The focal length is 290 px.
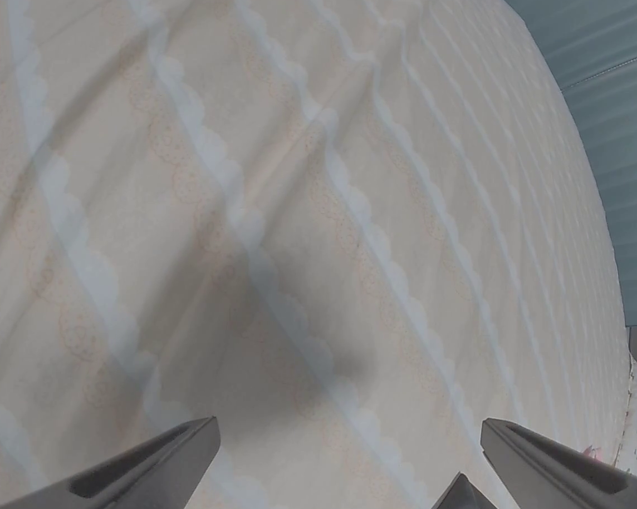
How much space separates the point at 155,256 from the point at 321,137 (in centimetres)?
11.4

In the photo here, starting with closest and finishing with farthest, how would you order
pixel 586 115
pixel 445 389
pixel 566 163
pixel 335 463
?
pixel 335 463 < pixel 445 389 < pixel 566 163 < pixel 586 115

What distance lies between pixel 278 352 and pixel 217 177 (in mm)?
91

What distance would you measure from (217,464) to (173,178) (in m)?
0.135

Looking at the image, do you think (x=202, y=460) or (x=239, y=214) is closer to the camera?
(x=202, y=460)

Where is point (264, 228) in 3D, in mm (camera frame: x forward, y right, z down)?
(145, -27, -13)

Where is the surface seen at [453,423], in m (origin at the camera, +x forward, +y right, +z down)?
(0.190, 0.106, 0.132)

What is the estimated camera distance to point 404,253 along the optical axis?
0.191 m

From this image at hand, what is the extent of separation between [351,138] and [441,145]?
0.338ft

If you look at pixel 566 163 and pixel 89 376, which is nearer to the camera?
pixel 89 376

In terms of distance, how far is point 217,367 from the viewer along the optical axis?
4.84 inches

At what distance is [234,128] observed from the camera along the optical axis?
0.479ft

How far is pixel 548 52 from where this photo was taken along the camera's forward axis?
845 mm

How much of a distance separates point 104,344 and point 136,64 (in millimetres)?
136

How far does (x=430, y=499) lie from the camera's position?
0.545 ft

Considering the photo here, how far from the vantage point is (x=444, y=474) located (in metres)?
0.177

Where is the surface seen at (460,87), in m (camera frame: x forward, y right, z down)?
(0.280, 0.154, -0.192)

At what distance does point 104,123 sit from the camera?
11.4 centimetres

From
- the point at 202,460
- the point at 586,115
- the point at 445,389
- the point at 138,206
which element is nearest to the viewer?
the point at 202,460

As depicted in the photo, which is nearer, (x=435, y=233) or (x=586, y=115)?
(x=435, y=233)

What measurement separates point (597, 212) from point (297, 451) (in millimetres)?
1057

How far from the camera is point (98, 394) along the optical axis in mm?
96

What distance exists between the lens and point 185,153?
0.132m
